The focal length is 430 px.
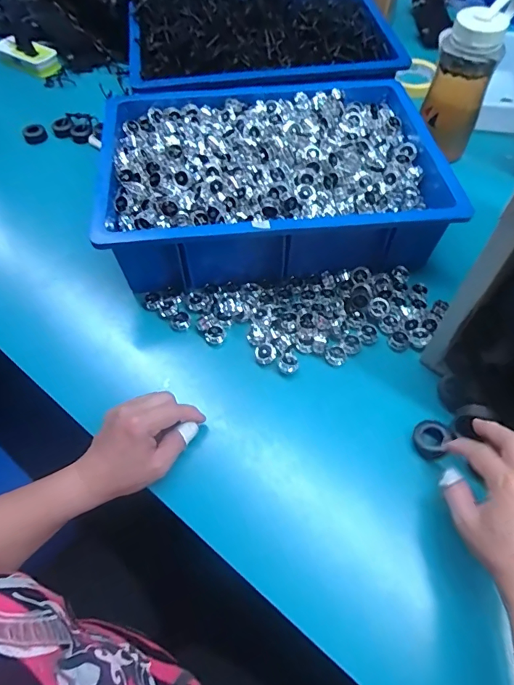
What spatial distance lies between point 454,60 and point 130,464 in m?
0.701

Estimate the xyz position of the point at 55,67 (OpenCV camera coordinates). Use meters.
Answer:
(-0.467, -0.638, 1.003)

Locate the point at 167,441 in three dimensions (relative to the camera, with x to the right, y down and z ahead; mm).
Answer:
(-92, 101, 443)

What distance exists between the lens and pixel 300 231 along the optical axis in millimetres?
504

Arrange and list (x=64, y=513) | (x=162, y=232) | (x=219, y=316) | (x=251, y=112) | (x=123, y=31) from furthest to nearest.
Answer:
(x=123, y=31), (x=251, y=112), (x=219, y=316), (x=162, y=232), (x=64, y=513)

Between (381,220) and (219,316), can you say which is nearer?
(381,220)

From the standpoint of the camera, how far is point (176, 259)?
1.733 ft

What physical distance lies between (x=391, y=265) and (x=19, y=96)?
1.048 meters

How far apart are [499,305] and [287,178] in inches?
12.47

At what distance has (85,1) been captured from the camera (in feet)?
3.530

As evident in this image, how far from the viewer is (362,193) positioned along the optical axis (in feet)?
1.857

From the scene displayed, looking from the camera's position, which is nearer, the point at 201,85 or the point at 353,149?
the point at 353,149

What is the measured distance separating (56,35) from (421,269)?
107.8cm

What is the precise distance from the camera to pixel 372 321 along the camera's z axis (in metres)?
0.547

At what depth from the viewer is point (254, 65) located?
2.346ft

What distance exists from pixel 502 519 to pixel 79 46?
1.242 metres

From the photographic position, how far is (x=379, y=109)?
0.671 metres

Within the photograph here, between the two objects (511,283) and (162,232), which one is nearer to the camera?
(162,232)

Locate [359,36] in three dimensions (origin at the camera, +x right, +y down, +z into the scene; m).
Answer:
(0.172, -0.513, 0.726)

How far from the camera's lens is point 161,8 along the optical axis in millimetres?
768

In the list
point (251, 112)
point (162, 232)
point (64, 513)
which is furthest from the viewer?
point (251, 112)

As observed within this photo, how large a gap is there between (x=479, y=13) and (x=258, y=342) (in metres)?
0.570

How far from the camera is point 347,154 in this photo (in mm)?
591
